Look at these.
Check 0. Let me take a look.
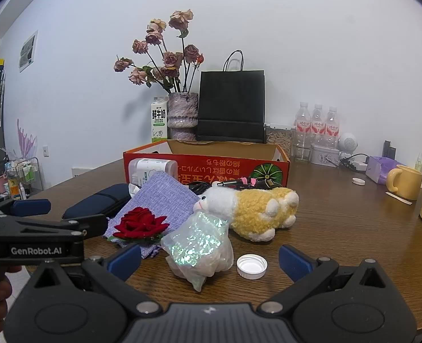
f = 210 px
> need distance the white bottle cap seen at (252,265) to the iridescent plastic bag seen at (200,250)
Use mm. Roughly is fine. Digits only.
69
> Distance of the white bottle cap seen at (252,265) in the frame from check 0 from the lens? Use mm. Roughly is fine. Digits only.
192
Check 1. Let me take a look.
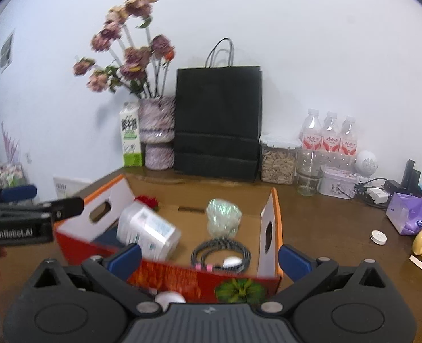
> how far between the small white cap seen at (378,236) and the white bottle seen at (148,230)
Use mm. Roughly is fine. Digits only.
443
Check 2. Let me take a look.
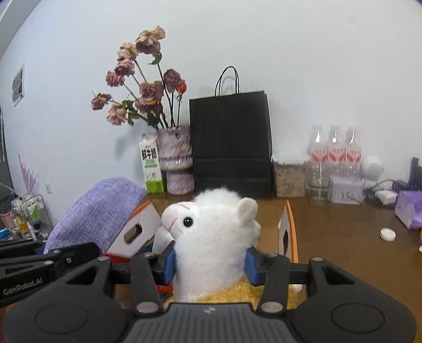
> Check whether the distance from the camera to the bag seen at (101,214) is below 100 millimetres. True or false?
False
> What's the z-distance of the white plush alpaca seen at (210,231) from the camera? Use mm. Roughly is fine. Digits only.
120
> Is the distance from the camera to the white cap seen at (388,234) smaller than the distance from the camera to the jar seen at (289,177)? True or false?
True
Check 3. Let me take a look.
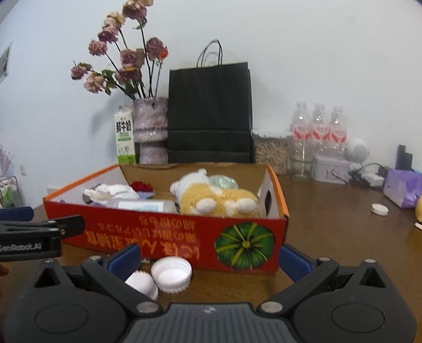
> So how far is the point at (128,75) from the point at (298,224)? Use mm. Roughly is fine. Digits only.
592
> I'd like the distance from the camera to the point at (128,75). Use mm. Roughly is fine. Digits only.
558
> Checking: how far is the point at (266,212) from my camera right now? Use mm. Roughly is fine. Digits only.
291
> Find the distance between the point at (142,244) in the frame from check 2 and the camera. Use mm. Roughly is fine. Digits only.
425
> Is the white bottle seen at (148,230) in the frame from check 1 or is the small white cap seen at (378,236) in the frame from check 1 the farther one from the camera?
small white cap
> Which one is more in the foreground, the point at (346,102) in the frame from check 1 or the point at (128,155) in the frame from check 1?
point at (346,102) in the frame from check 1
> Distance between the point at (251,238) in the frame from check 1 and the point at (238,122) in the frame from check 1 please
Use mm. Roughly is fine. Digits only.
332
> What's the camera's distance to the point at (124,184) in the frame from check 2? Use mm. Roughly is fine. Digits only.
216
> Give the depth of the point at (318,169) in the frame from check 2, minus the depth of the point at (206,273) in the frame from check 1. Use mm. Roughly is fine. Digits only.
384
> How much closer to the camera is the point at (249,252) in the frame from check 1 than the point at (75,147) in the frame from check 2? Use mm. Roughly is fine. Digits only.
776
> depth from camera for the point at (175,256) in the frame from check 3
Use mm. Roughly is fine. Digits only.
216
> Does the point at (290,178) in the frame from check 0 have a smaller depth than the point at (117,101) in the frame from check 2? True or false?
True
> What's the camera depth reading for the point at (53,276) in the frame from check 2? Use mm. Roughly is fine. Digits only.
103
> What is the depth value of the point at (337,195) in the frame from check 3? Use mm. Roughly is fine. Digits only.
429
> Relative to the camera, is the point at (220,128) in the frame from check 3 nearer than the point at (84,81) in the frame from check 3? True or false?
True
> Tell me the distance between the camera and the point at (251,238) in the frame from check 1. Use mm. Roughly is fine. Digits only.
356
